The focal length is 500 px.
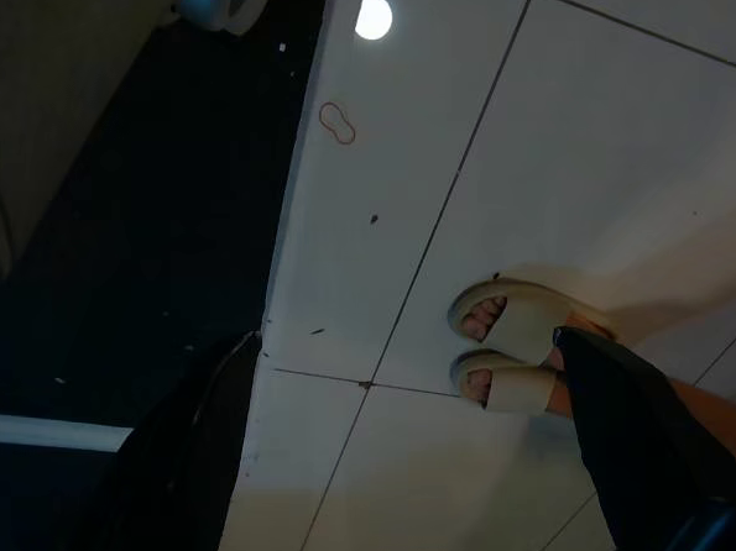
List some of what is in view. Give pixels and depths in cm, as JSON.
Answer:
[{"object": "white tiled floor", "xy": [468, 167], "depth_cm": 59.4}, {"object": "pale sandal", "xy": [517, 341], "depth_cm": 73.7}]

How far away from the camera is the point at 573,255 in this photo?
681 mm

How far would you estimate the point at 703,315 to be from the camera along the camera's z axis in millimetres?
805

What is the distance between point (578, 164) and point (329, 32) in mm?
332

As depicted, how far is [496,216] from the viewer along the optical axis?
2.088 feet

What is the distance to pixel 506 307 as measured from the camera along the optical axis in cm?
70.3

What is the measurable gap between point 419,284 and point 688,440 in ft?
2.02

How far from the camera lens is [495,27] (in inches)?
19.96

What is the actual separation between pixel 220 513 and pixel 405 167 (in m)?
0.53

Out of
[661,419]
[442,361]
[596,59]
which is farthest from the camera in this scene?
[442,361]

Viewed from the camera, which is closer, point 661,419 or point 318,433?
point 661,419

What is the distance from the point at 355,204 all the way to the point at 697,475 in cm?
55.6

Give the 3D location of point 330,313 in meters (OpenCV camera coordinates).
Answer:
(-0.052, 0.052, 0.701)

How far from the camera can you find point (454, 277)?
0.69 m

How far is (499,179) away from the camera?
1.993ft

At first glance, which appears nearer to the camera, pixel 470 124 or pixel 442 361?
pixel 470 124

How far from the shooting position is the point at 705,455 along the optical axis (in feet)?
0.23

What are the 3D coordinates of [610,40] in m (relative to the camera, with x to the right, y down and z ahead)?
(0.255, -0.248, 0.524)
